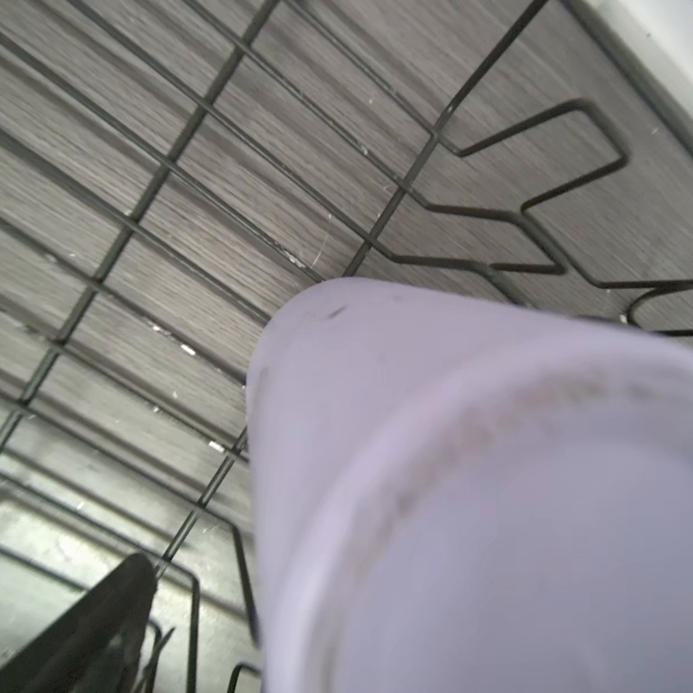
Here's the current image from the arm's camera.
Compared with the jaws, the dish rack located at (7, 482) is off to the left.
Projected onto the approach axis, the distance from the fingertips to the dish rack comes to 6 cm.
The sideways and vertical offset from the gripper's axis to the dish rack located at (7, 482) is 15 cm to the left and 3 cm down.
